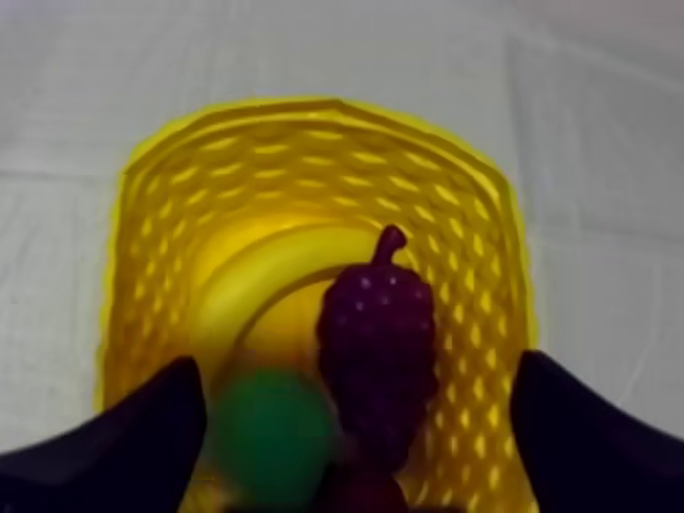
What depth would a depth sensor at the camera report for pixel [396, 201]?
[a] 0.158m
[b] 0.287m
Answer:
b
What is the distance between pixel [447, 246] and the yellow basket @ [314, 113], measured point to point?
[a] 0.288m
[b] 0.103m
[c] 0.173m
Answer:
b
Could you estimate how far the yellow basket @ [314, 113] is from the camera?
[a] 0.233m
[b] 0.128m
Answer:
a
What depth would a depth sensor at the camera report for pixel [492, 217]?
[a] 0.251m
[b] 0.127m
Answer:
a
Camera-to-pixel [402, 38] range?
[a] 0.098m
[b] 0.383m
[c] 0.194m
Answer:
b
